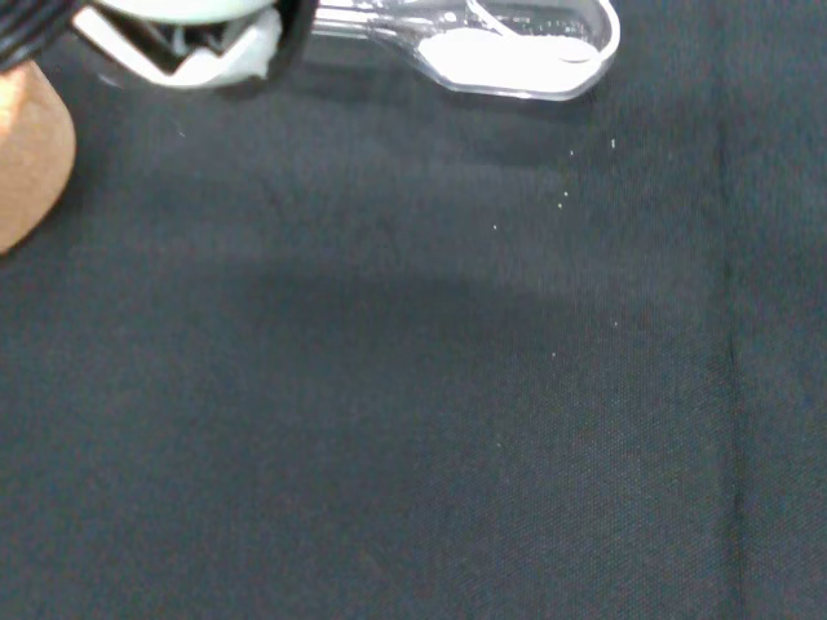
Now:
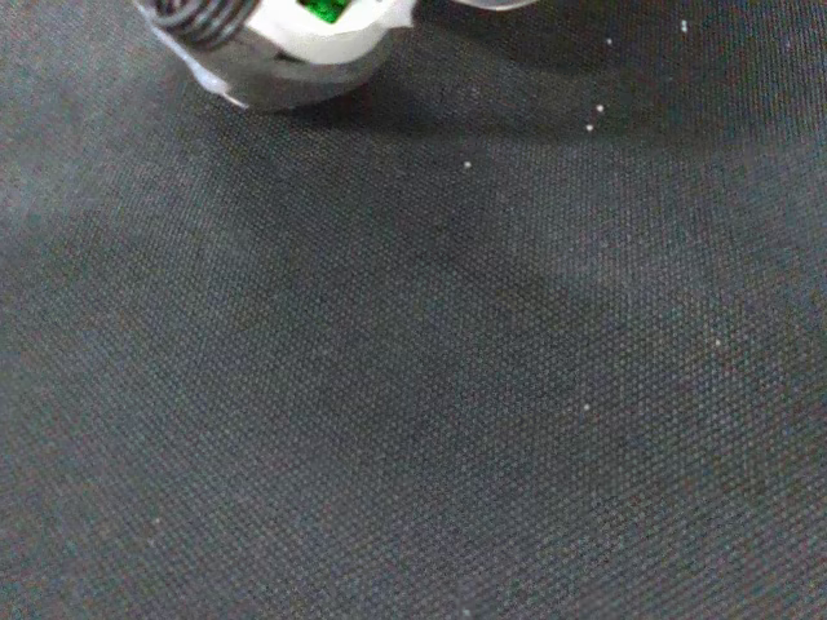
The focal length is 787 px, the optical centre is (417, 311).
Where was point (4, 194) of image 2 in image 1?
[243, 243]
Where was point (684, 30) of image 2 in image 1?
[613, 143]
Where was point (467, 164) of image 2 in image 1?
[494, 225]
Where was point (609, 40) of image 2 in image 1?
[572, 149]
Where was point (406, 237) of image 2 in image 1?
[463, 267]
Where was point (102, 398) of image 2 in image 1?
[317, 353]
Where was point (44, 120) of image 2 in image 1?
[256, 198]
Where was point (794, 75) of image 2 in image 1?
[671, 172]
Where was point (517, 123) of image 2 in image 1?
[521, 200]
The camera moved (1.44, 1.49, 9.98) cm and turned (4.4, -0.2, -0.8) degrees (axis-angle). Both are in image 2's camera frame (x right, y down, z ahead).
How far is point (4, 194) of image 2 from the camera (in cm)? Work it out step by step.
Same point in image 1: (243, 243)
Lens distortion: small
Corrected for the turn = (243, 243) rotated by (-4.4, 0.2, 0.8) degrees = (247, 301)
Shift in x = 247 - 4 = 243 px
Pixels from centre = 247 - 417 = -170 px
Depth = (focal length * move right - pixels from centre * move ahead) / shift = (787 * 1.44 - (-170) * 9.98) / 243 = (1133.28 - (-1696.6)) / 243 = 2829.88 / 243 = 11.6 cm
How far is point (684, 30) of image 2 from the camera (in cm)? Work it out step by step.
Same point in image 1: (613, 143)
Lens distortion: small
Corrected for the turn = (613, 143) rotated by (-4.4, 0.2, 0.8) degrees = (615, 208)
Shift in y = 208 - 30 = 178 px
Pixels from centre = 208 - 311 = -103 px
Depth = (focal length * move down - pixels from centre * move ahead) / shift = (787 * 1.49 - (-103) * 9.98) / 178 = (1172.63 - (-1027.94)) / 178 = 2200.57 / 178 = 12.4 cm
